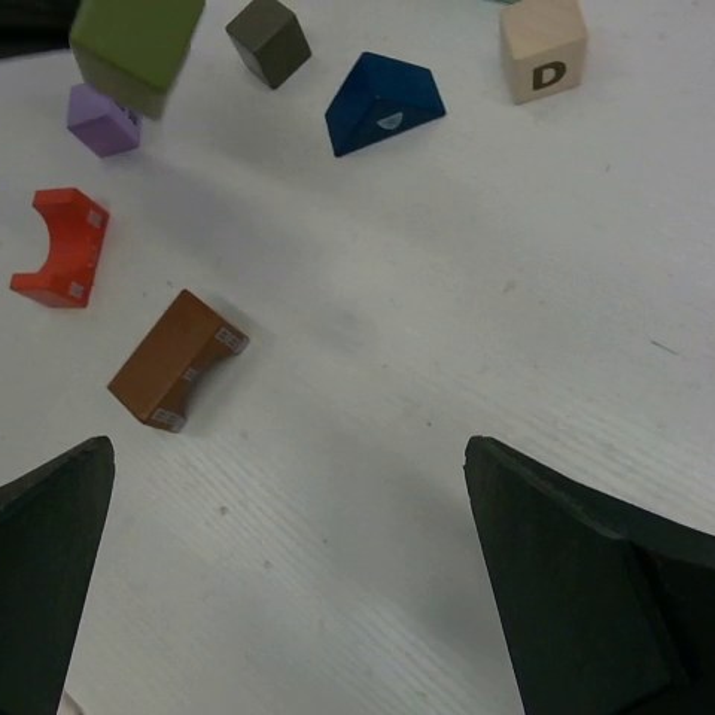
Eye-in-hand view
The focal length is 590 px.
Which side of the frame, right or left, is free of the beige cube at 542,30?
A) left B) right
A

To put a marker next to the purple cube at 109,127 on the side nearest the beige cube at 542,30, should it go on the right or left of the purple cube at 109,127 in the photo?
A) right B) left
A

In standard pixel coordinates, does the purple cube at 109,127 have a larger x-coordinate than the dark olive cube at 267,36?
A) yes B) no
B

